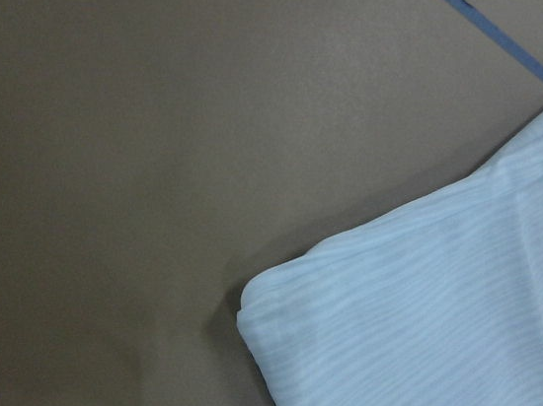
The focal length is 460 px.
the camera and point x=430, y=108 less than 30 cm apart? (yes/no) Yes.
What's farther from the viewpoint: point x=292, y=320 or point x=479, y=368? Point x=479, y=368.
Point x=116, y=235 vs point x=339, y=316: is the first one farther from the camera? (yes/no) No.
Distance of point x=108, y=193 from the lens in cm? ~17.4 cm.
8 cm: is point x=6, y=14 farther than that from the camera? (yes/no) Yes.
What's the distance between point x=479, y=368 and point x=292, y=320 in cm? ~11.6 cm.
